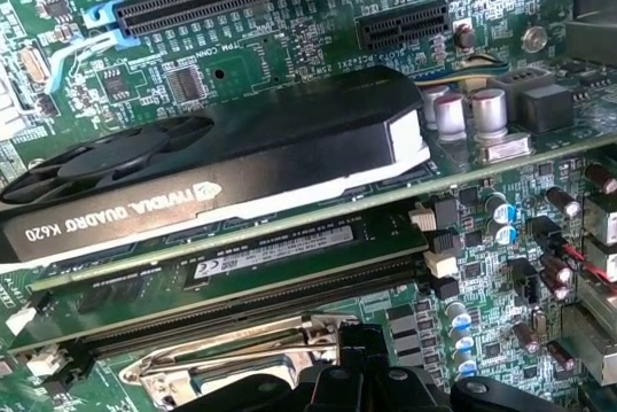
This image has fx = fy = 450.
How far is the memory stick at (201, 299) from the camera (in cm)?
13.7
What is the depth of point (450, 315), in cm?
18.1
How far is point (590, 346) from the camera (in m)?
0.175
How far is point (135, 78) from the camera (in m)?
0.136
